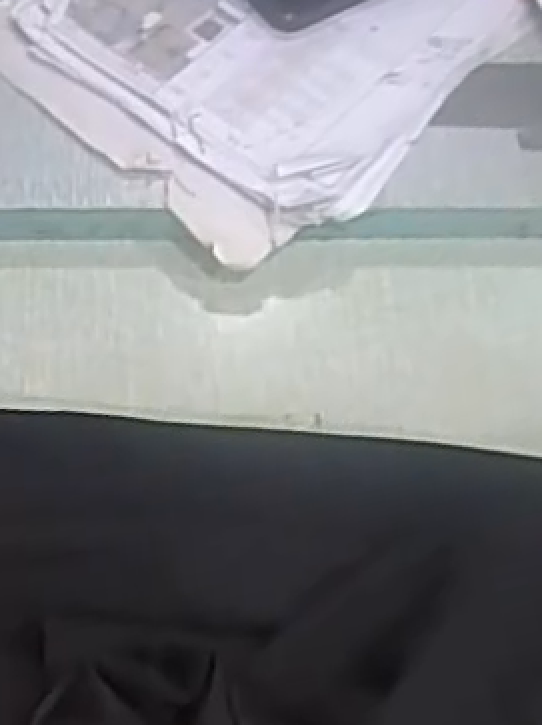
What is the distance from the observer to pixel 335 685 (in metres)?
0.457

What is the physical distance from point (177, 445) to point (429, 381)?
0.134 m

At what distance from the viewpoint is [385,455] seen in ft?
1.812

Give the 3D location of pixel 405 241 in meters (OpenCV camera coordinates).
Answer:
(0.073, -0.067, 0.630)

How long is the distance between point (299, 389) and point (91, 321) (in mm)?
111

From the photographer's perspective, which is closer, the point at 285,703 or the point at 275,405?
the point at 285,703

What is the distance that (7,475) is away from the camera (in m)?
0.509

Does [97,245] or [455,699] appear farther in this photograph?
[97,245]

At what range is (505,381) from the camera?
0.597m

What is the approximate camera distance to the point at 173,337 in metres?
0.583

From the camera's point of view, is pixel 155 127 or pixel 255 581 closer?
pixel 255 581

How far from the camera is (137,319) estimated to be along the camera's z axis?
1.919 ft

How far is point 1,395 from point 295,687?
0.200 meters

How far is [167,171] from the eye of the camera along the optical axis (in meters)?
0.593

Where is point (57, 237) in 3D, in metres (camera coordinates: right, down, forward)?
(-0.113, -0.066, 0.596)

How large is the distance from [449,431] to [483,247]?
0.122 meters

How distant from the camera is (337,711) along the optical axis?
0.451 m

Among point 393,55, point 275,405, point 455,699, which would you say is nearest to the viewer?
point 455,699

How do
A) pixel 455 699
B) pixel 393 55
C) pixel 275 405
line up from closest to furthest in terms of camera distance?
pixel 455 699 → pixel 275 405 → pixel 393 55

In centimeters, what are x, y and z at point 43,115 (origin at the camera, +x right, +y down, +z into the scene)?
(-12.3, -13.3, 60.3)

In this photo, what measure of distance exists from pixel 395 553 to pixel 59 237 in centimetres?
24.3

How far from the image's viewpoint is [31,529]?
48.9 centimetres

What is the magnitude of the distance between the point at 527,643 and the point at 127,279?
0.874 ft
